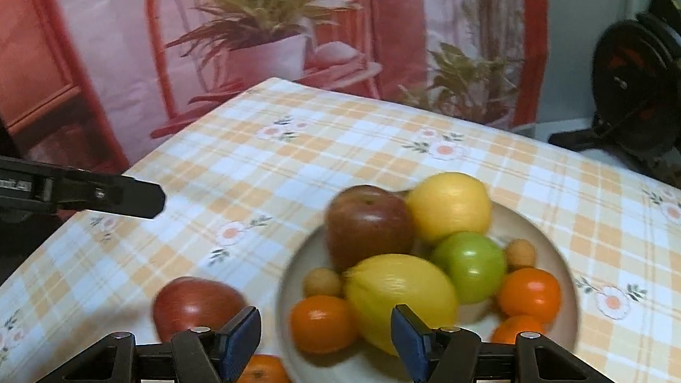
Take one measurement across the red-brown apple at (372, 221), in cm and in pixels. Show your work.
Actual size ≈ 5.5 cm
Endpoints: (325, 236), (409, 211)
Size in pixels = √((409 − 325)² + (236 − 211)²) = 88 px
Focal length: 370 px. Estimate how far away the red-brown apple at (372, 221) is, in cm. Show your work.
Distance = focal length × actual size ÷ size in pixels = 370 × 5.5 ÷ 88 = 23.1 cm
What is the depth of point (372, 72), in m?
0.692
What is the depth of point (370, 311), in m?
0.182
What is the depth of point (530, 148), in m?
0.350
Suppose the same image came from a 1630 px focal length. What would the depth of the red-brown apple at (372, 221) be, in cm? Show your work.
Distance = focal length × actual size ÷ size in pixels = 1630 × 5.5 ÷ 88 = 101.9 cm
